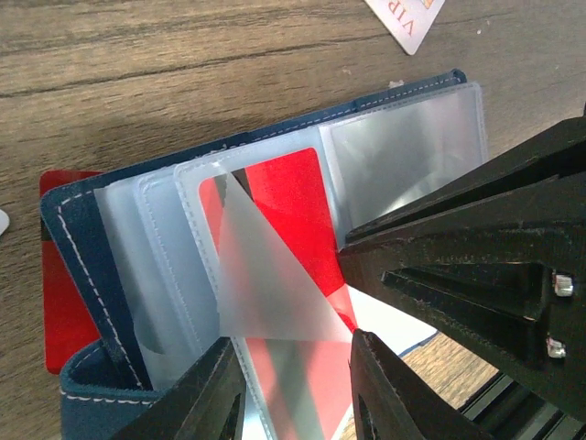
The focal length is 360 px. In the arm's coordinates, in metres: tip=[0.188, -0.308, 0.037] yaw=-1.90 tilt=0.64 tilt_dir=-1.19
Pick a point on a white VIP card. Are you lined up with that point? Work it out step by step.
White VIP card: at (407, 18)
Spot straight below the gripper: (282, 342)
Offset right in the picture: about 0.067 m
Offset up in the picture: about 0.116 m
Picture right, in the arm's axes = (cos(yaw), sin(yaw)) = (cos(-1.90), sin(-1.90)) = (-0.323, -0.946)
Picture up, in the arm's axes = (-sin(yaw), cos(yaw)) = (0.946, -0.323)
Move = offset right * picture right + offset up * picture up = 0.067 * (-0.323, -0.946) + 0.116 * (0.946, -0.323) = (0.088, -0.101) m
New position = tip + move = (0.188, -0.308) + (0.088, -0.101) = (0.276, -0.409) m
Distance to move = sqrt(0.088^2 + (-0.101)^2) = 0.134 m
Lined up (within 0.02 m)? 0.134 >= 0.02, so no
